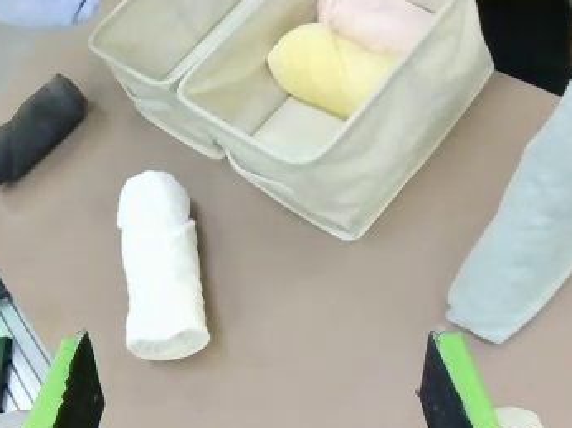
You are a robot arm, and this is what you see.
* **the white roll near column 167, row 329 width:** 3.1 in
